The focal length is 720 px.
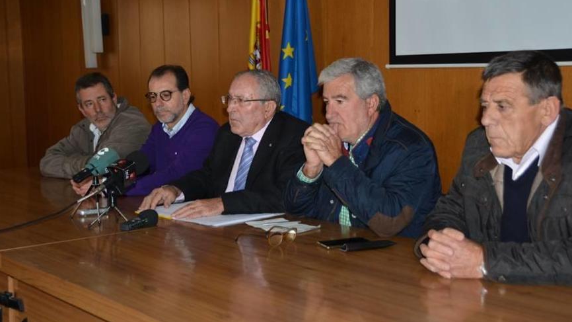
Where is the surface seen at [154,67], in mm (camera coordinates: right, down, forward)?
(-1149, -812, 6238)

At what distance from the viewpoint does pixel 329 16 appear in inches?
182

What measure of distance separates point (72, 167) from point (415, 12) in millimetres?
2186

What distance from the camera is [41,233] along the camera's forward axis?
8.98ft

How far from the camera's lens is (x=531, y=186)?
2164mm

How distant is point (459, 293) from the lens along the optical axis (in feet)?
6.02

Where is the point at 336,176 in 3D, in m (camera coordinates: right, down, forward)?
(0.18, 0.06, 2.57)

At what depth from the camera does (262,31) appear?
4645 millimetres

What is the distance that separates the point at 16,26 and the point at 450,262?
710cm

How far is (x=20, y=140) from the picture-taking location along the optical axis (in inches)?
317

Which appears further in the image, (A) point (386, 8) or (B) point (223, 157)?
(A) point (386, 8)

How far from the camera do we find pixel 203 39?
5.65 metres

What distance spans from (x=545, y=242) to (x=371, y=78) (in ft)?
3.68

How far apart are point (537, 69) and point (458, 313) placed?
84cm

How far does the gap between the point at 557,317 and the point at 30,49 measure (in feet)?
24.2

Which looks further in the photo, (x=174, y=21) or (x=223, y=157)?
(x=174, y=21)

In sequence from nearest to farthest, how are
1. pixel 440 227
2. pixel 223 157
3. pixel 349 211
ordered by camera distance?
pixel 440 227 < pixel 349 211 < pixel 223 157

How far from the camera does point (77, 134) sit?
15.5 ft

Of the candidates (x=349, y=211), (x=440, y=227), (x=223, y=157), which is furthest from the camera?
(x=223, y=157)

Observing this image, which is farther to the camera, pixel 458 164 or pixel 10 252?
pixel 458 164

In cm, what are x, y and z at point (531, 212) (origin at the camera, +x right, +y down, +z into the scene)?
(73, 15, 213)

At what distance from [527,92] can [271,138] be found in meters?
1.48

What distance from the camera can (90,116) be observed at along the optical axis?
4.59 m
